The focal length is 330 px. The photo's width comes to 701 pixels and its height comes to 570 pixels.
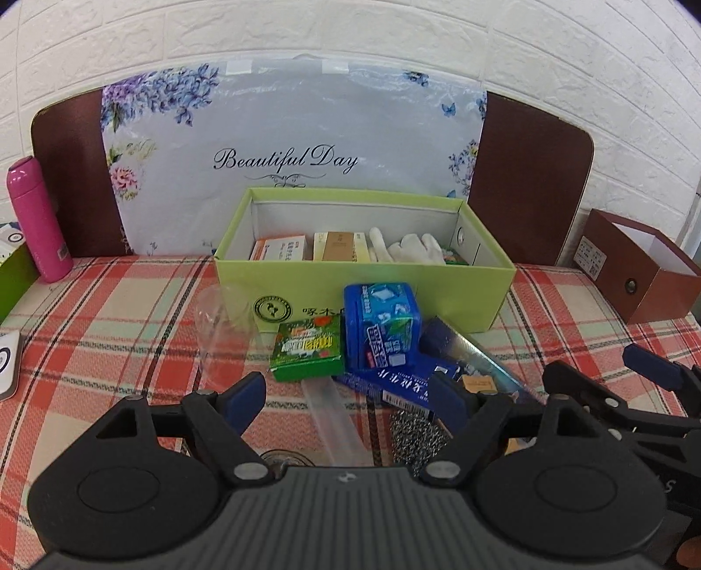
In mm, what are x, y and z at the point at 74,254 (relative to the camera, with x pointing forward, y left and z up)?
(397, 449, 70)

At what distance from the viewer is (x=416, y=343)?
0.825ft

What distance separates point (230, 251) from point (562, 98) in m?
0.485

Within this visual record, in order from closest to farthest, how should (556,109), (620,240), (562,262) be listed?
(556,109) → (620,240) → (562,262)

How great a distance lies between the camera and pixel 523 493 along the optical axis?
0.047m

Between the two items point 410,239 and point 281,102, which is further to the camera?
point 410,239

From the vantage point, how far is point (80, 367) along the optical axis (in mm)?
248

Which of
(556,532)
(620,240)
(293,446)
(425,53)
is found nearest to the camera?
(556,532)

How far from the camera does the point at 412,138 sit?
1.140ft

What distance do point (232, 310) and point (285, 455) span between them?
0.429 ft

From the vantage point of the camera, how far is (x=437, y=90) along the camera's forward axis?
1.021 ft

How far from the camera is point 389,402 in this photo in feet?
0.818

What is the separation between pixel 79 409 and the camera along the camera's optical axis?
215 mm

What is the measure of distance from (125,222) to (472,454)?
0.483 metres

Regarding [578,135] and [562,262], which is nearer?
[578,135]

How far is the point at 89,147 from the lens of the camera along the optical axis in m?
0.299

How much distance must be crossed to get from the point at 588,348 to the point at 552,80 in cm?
37.0

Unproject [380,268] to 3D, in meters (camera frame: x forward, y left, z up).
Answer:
(0.269, -0.029, 0.024)

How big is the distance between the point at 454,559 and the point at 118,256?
0.537 metres

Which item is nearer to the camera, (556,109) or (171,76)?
(171,76)

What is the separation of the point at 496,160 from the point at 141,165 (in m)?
0.459

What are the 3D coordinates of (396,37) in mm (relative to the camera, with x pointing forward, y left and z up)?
(287, -59, 301)

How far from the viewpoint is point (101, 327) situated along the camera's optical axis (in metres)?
0.293
